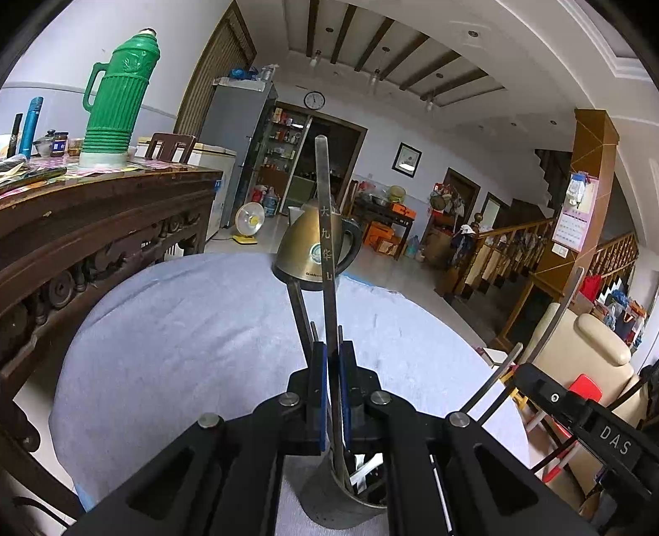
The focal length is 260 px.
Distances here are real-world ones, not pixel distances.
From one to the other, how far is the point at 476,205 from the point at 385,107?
271.4 cm

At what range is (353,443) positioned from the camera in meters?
0.065

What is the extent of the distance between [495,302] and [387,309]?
2.748m

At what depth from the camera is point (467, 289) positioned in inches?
118.14

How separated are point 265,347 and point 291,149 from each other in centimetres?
448.7

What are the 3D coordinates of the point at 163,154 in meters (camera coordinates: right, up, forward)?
(-0.869, 0.615, 1.048)

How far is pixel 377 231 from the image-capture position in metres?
4.282

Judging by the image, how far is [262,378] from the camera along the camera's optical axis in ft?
1.048

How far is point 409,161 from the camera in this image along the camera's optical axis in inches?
170.33

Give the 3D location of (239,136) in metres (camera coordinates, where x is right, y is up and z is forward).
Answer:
(-0.970, 1.441, 2.398)

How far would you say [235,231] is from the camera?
9.065ft

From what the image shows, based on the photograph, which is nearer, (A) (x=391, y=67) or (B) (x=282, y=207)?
(A) (x=391, y=67)

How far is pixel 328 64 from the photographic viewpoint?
3069 millimetres

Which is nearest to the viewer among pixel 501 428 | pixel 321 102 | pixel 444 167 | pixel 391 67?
pixel 501 428

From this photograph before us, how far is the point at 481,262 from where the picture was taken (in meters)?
2.926

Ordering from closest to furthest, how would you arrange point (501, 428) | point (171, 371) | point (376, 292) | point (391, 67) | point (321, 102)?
point (171, 371), point (501, 428), point (376, 292), point (391, 67), point (321, 102)

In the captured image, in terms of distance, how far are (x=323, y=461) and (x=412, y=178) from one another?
489.3 cm

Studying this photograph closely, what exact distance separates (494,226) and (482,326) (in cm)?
365.4

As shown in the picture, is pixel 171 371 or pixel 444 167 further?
pixel 444 167

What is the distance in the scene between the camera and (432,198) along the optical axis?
4.594 meters

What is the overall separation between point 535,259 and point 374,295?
3.612 m

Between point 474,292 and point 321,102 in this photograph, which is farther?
point 321,102

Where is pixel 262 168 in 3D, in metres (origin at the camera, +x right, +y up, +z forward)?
(-1.146, 1.720, 4.090)
